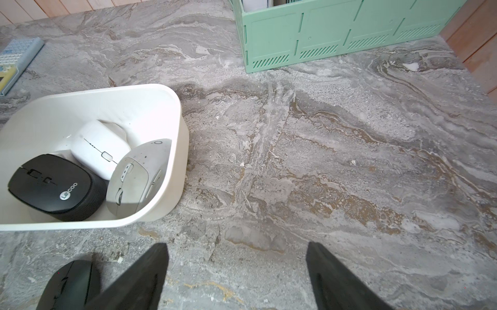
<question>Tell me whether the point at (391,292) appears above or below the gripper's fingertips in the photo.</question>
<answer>In the photo, the point at (391,292) is below the gripper's fingertips.</answer>
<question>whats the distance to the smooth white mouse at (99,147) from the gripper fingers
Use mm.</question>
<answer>Looks like 256 millimetres.</answer>
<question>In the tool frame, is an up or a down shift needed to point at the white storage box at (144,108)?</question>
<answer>It's up.</answer>
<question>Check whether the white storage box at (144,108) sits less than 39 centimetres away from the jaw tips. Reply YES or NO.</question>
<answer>YES</answer>
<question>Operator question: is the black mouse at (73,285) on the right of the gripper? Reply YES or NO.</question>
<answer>NO</answer>
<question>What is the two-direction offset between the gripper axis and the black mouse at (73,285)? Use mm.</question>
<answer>It's 176 millimetres left and 113 millimetres down in the gripper's frame.</answer>
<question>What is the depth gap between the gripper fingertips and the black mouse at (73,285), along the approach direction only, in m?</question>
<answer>0.04 metres in the pointing direction.</answer>
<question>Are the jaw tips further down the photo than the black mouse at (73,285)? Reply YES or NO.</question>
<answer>NO.</answer>
